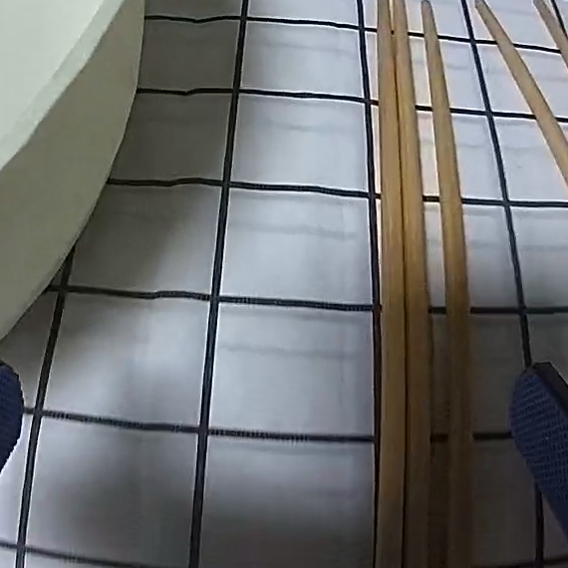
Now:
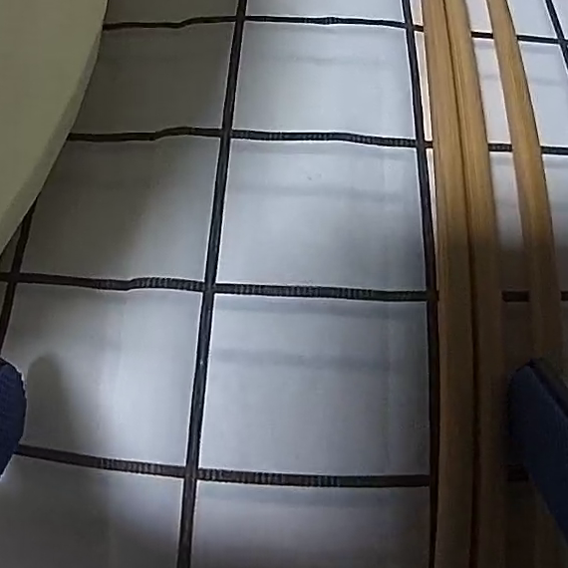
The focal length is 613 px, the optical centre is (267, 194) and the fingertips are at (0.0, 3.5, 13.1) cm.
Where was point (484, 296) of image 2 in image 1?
[414, 310]
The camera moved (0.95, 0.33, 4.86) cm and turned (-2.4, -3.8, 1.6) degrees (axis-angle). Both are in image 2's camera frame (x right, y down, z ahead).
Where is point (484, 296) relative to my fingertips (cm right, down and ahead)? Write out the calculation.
In image 1: (414, 310)
Lens distortion: too large to triangulate
Depth by eye ≈ 12.4 cm
Right of the camera ≈ 4.6 cm
Down from the camera ≈ 2.2 cm
Offset = (right, down, depth) - fingertips = (4.6, 2.2, 12.4) - (0.0, 3.5, 13.1) = (4.6, -1.3, -0.7) cm
Between the fingers? maybe
